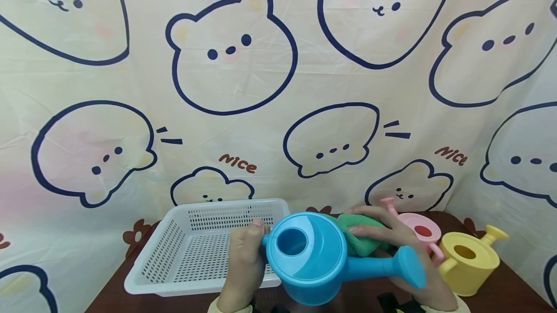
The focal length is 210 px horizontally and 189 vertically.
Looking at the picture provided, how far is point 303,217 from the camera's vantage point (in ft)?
0.900

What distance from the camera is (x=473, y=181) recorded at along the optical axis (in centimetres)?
60.1

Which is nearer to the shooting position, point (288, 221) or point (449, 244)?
point (288, 221)

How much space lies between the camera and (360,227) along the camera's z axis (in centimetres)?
26.0

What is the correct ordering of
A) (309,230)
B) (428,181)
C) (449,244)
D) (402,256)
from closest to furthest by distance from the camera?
(402,256), (309,230), (449,244), (428,181)

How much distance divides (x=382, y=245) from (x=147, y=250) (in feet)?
1.613

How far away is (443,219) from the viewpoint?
2.172 ft

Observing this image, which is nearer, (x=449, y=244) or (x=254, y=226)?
(x=254, y=226)

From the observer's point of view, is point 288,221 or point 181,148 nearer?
point 288,221

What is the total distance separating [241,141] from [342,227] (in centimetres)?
36.6

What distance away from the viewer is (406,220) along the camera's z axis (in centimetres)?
52.6

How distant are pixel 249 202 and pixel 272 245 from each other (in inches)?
15.17

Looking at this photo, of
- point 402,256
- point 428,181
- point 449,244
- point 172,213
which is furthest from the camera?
point 428,181

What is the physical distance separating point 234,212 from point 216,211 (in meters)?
0.054

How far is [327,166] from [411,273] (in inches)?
16.41

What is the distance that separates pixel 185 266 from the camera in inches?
21.05

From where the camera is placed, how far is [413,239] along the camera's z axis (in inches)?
10.30

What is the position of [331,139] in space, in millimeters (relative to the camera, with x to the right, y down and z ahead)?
(127, -52, 552)

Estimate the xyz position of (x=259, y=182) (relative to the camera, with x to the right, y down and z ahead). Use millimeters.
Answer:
(-72, 86, 622)

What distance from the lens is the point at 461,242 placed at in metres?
0.454

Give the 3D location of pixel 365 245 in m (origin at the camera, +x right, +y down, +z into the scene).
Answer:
(0.100, 0.119, 0.253)

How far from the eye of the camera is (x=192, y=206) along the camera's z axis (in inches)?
24.29

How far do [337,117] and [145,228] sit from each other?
67.5cm
